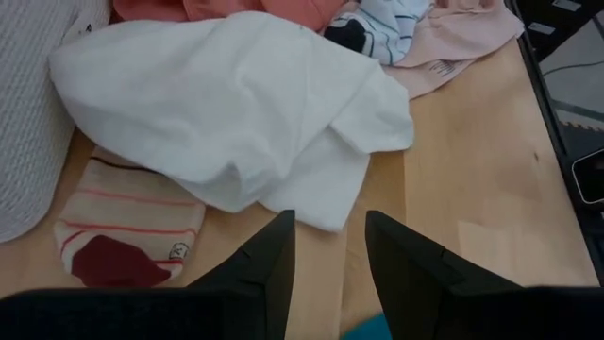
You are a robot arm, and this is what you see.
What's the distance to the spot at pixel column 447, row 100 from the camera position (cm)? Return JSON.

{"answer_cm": 29.7}

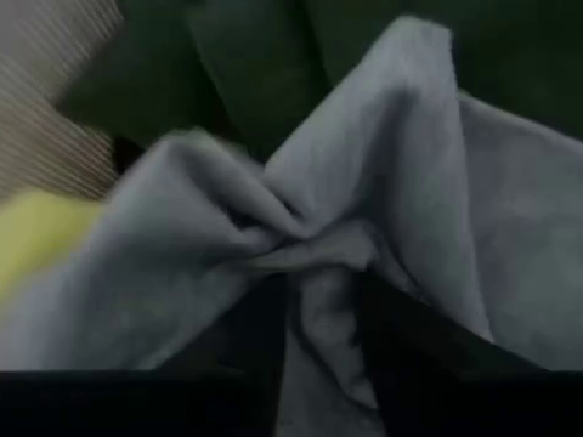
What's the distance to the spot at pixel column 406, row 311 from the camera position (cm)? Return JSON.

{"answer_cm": 7.9}

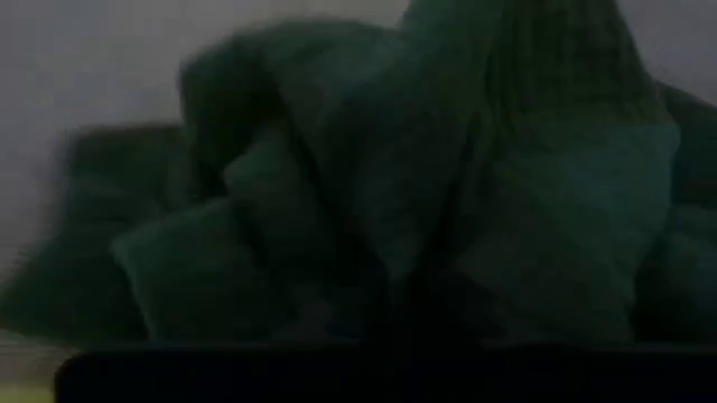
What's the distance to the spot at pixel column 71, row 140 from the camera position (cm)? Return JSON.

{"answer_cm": 15.7}

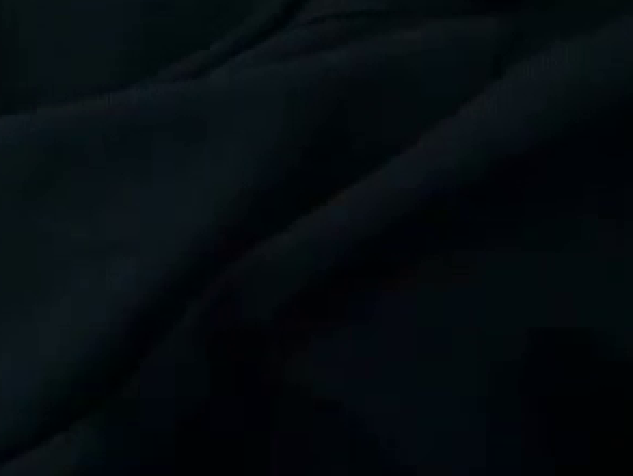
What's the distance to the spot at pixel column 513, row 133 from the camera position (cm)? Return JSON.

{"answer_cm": 10.7}

